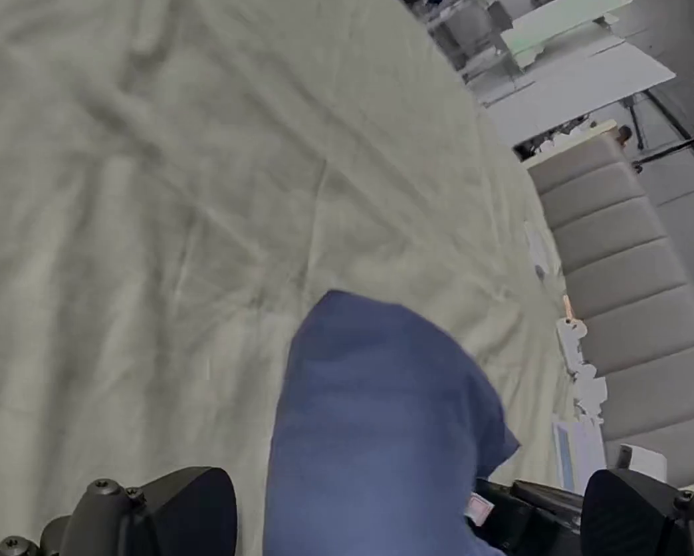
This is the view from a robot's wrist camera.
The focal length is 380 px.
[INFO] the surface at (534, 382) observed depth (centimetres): 44.9
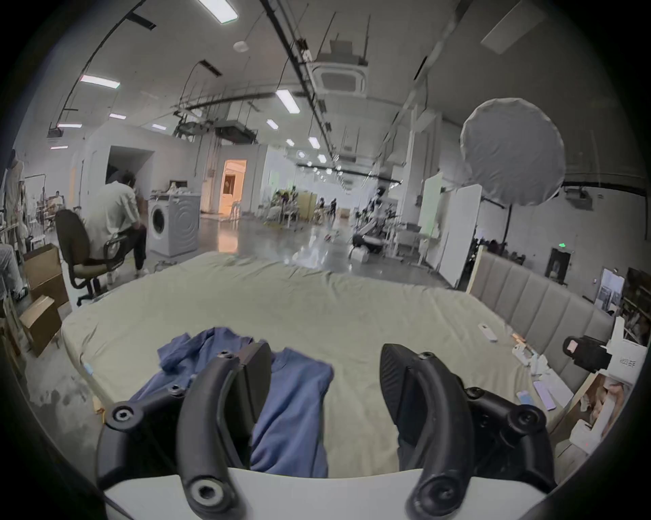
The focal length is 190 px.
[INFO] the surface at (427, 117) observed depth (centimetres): 333.0
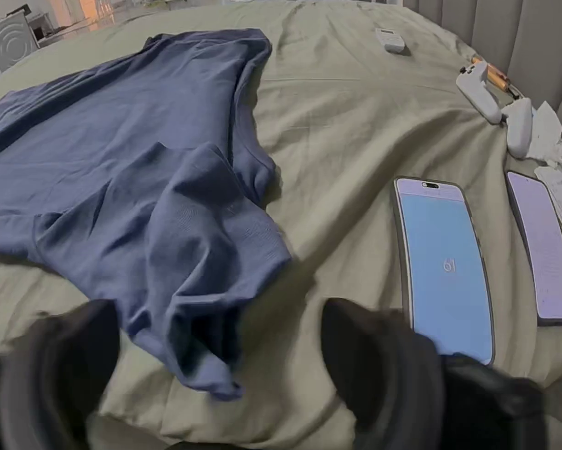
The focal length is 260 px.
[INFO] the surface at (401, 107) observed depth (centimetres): 29.5
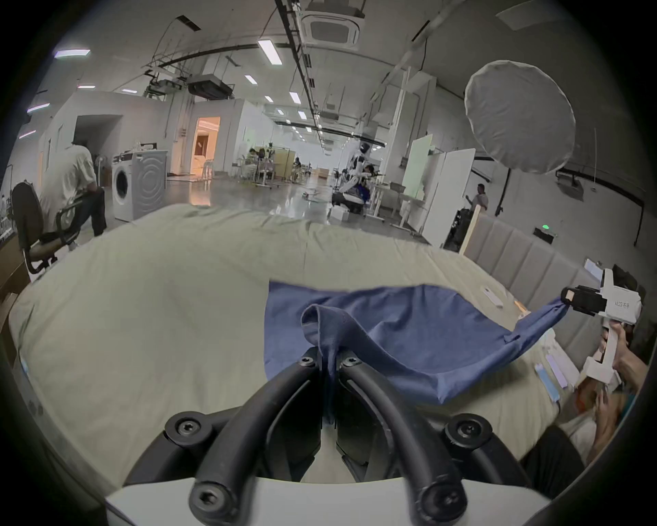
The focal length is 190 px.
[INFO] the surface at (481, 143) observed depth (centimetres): 94.1
